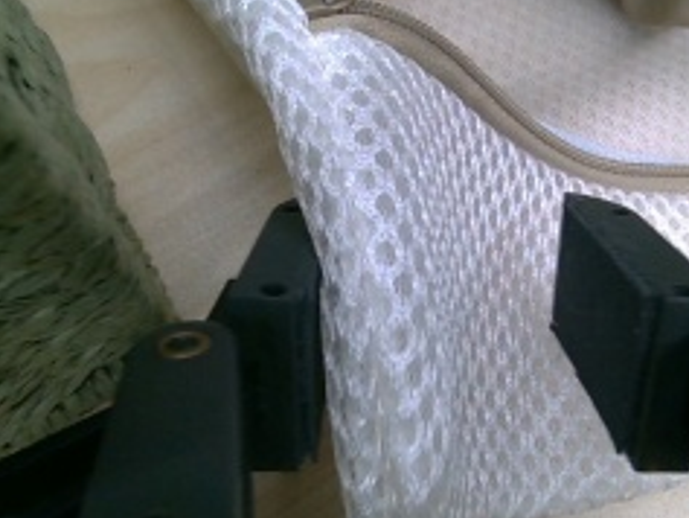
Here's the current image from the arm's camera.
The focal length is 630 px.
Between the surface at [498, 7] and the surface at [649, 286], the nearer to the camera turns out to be the surface at [649, 286].
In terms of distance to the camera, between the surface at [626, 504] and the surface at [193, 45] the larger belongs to the surface at [193, 45].
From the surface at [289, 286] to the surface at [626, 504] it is 8.2 cm.
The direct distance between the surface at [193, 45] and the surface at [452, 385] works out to 9.2 cm.
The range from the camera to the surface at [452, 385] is 8.7 cm.
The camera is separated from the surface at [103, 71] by 13.4 cm.
